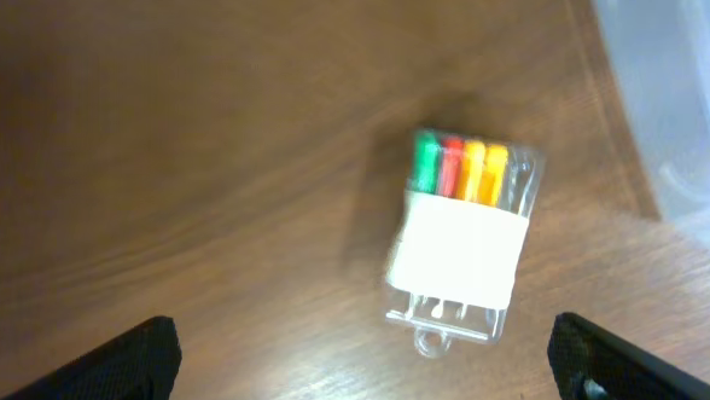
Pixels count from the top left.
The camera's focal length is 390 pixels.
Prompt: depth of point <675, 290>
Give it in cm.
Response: It's 21.7 cm away.

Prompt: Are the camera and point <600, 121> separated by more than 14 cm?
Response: Yes

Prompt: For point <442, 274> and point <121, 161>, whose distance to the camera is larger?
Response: That would be point <121, 161>.

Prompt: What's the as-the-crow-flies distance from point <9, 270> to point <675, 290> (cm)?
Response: It comes to 46.9 cm.

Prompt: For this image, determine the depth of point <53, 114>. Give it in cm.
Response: 28.1 cm from the camera.

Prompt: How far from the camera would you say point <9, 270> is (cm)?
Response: Somewhere near 31.7 cm.

